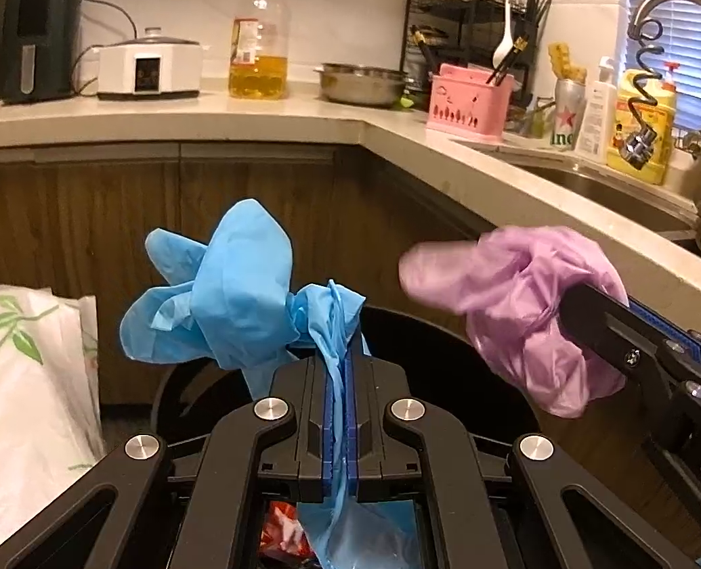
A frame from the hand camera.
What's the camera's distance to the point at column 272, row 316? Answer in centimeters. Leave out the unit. 11.1
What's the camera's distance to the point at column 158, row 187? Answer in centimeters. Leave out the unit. 68.1
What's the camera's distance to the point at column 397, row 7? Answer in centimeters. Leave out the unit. 114.5
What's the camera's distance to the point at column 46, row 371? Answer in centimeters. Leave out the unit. 29.4
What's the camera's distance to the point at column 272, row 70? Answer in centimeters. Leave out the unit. 93.5
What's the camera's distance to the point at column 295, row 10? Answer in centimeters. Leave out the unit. 105.2
